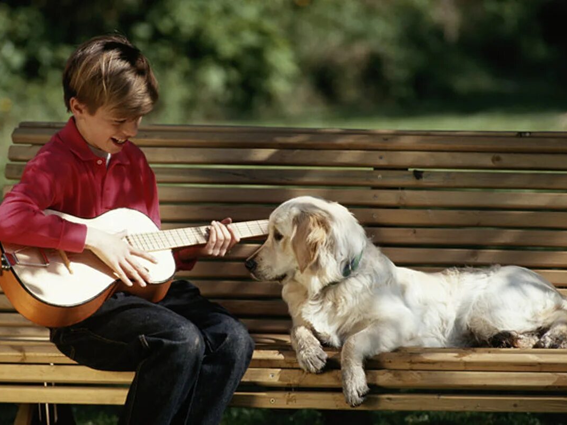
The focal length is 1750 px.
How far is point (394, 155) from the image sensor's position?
8.87 meters

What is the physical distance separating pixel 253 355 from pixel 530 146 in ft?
7.85

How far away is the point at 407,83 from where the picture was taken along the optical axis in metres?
30.6

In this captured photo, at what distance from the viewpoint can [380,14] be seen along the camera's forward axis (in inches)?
1210

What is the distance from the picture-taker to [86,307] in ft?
21.7

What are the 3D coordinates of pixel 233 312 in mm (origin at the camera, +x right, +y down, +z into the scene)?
(-251, 500, 8695)

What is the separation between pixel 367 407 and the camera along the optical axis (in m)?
6.89

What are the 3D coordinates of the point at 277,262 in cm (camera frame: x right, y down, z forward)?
(-2, 22, 772)

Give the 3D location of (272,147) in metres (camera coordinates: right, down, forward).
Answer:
(-0.06, -0.33, 8.96)

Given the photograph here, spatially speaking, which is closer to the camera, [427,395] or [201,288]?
[427,395]

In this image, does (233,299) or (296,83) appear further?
(296,83)

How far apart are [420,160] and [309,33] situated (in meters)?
19.6

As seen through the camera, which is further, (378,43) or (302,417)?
(378,43)

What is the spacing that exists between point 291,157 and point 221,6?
1572cm

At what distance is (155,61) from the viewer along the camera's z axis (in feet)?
75.6

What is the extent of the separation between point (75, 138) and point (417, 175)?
2.26 m

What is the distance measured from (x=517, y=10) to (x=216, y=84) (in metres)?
14.2

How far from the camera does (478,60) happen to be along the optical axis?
35.4m

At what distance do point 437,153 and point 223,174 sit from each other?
1.10m

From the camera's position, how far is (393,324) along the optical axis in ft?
24.2

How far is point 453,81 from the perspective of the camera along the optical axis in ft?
106

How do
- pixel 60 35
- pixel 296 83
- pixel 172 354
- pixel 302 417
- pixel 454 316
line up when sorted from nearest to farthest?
pixel 172 354 < pixel 454 316 < pixel 302 417 < pixel 60 35 < pixel 296 83

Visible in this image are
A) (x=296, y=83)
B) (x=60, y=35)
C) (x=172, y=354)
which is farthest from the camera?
(x=296, y=83)
